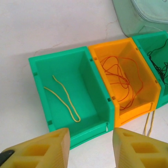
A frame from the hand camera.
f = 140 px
Input: how much the gripper must go left-right, up-down and front-back for touching the mint case at <159, 15>? Don't use digits.
Output: Right eight inches; up three inches; forward fourteen inches.
